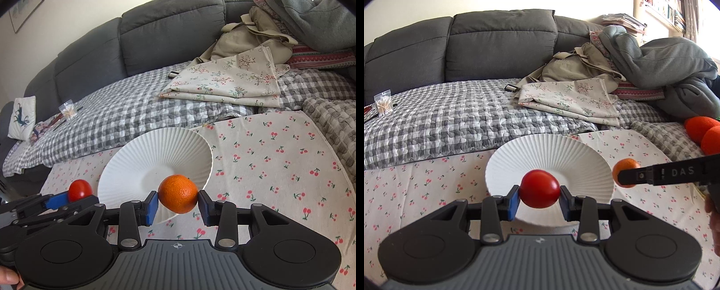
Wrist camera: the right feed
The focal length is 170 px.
nearer the camera? the white ribbed plate at (x=549, y=156) or the red tomato at (x=539, y=189)
=> the red tomato
I want to know how far the red tomato at (x=539, y=189) is from the point at (x=419, y=105). [centimetres]
=> 51.4 centimetres
So how far away from us is the point at (x=451, y=206) in this picture (centimetres)?
=> 8.4 centimetres
How far away does the point at (x=455, y=136) sit from the point where this was shot (centimetres)?
=> 33.6 centimetres
